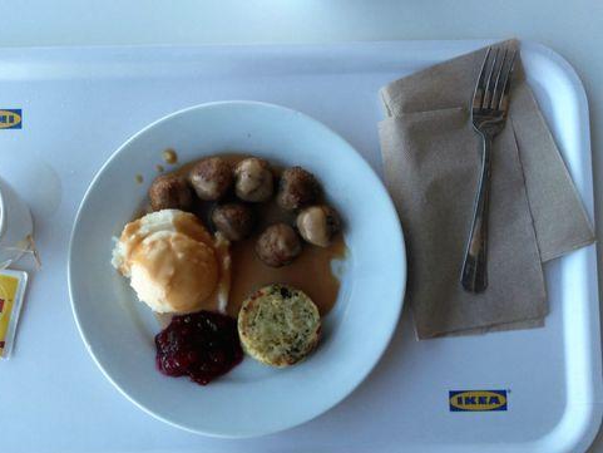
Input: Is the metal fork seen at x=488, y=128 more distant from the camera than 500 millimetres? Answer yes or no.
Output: yes
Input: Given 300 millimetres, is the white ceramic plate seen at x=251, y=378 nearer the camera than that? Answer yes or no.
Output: no
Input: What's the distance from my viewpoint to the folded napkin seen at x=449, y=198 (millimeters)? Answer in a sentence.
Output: It's roughly 696 millimetres from the lens.
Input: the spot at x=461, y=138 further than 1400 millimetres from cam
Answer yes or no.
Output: no
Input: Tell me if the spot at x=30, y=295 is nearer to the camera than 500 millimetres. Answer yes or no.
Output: no
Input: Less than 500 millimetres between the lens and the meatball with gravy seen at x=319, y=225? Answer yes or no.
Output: no
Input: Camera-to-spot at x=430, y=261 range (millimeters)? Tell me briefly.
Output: Approximately 690 millimetres.
